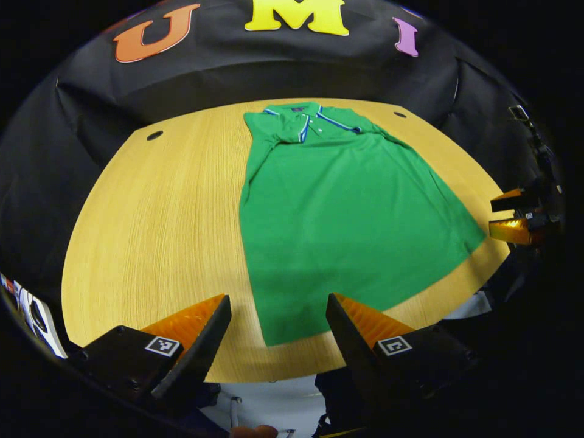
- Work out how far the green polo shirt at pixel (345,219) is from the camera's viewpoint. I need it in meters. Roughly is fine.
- approx. 0.24m
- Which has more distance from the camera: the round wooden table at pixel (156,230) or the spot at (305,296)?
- the round wooden table at pixel (156,230)
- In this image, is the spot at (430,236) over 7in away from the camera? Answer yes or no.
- yes
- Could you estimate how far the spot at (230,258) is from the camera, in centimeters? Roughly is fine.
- approx. 21cm
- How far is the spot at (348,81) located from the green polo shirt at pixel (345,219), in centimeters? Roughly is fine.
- approx. 65cm
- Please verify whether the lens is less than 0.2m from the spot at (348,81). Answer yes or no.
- no
